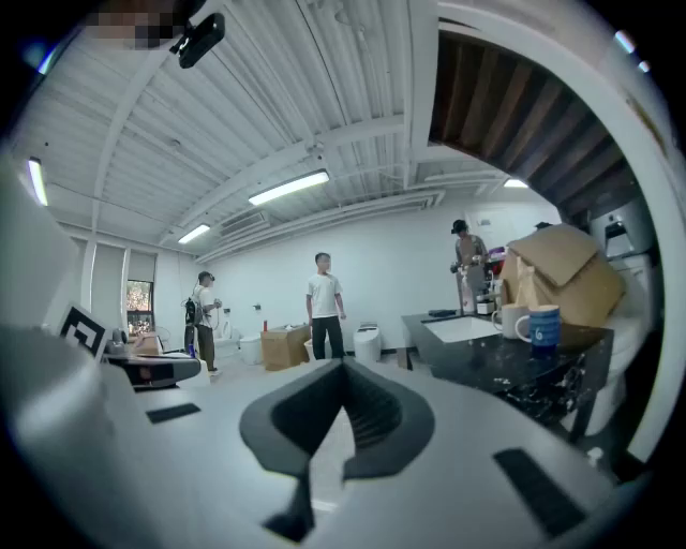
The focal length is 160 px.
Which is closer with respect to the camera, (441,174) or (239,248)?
(441,174)

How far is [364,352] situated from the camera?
2105 millimetres

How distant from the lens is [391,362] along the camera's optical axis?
216.7cm

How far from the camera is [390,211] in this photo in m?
2.71

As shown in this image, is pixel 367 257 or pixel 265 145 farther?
pixel 367 257

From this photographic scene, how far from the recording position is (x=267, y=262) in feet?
10.85

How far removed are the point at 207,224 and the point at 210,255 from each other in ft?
4.64

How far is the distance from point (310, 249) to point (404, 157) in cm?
222.8

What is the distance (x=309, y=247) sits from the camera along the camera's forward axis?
311.4cm

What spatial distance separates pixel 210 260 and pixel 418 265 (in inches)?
200.60

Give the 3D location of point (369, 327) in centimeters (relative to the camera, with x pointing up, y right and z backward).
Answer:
(-82.6, 41.5, -257.2)

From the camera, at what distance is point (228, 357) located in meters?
2.78

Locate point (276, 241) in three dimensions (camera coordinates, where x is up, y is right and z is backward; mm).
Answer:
(765, -1462, -3279)

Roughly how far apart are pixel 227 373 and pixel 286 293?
1808 mm

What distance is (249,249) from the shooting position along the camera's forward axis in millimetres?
3447

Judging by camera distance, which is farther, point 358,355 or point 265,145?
point 358,355

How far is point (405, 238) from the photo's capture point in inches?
106.39
